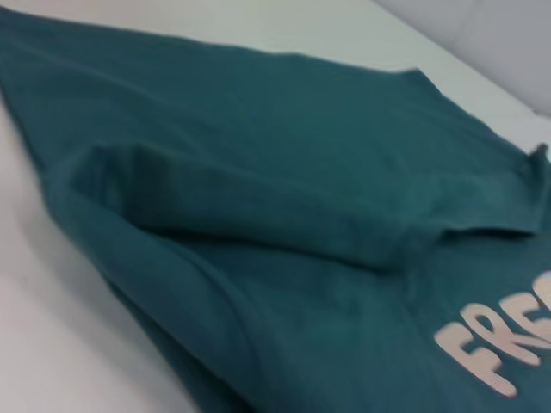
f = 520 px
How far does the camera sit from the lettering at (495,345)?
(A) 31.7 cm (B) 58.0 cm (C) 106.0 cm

(A)

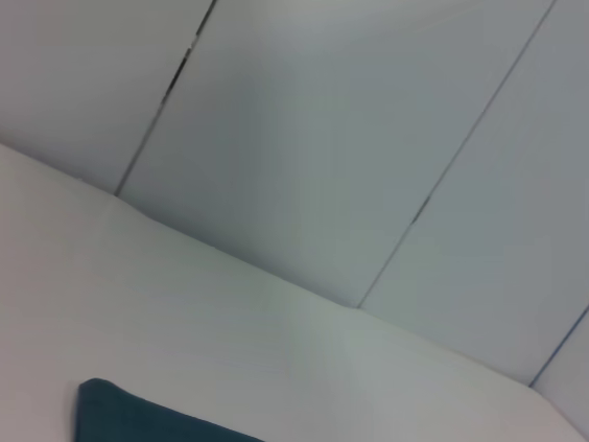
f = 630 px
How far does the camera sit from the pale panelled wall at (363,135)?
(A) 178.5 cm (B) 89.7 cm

(B)

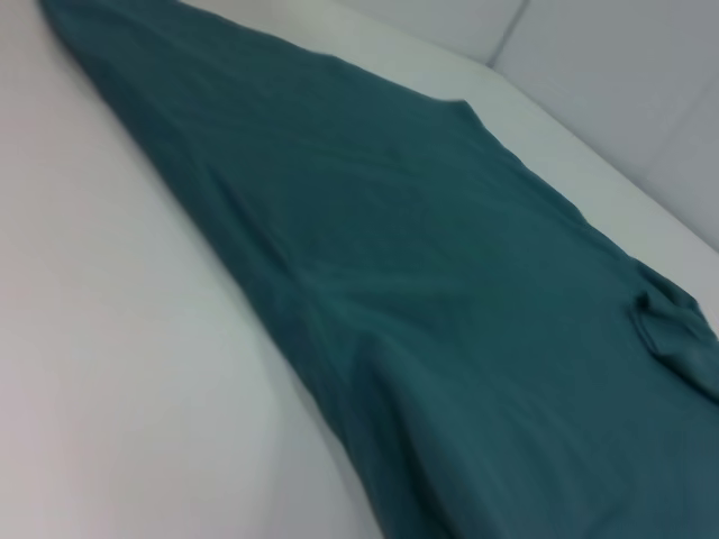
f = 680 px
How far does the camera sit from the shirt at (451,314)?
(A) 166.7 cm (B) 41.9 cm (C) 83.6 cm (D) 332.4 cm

(B)

